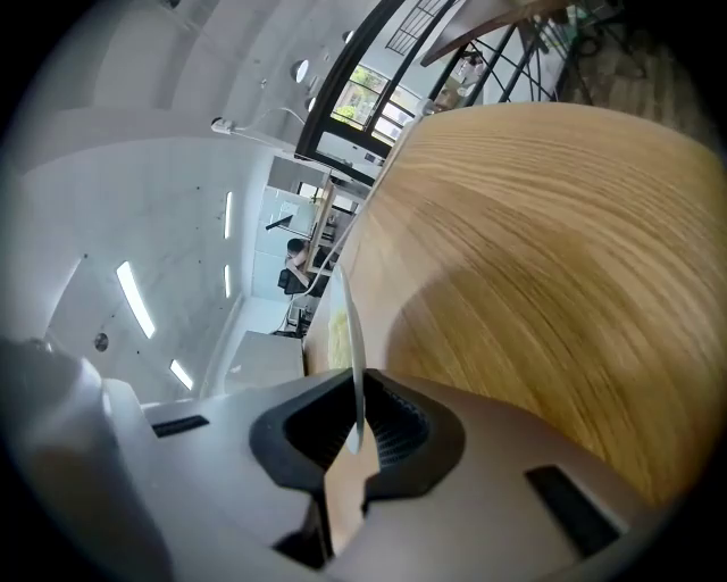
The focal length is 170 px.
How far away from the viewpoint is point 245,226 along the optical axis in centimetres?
464.6

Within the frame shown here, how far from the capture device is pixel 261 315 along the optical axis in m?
5.634

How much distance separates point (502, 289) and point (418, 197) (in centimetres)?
16.1

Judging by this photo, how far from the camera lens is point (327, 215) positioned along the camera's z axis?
160.8cm

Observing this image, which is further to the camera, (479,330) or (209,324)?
(209,324)

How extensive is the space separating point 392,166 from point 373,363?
353 mm

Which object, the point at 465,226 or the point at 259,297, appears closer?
the point at 465,226

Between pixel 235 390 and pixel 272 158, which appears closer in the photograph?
pixel 235 390

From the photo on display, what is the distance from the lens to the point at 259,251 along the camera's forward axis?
5.232m

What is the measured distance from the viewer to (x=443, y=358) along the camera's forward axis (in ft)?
0.400

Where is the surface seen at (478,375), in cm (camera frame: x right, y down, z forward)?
(7.4, 5.8, 9.3)

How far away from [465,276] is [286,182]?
5.720 metres

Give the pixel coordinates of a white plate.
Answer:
(354, 340)

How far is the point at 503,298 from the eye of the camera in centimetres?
9.1

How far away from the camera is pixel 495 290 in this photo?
0.097 meters

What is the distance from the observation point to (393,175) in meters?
0.285

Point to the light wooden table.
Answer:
(534, 263)

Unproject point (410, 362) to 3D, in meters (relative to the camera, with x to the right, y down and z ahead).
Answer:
(0.043, 0.071, 0.152)

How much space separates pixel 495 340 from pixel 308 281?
2.401 metres
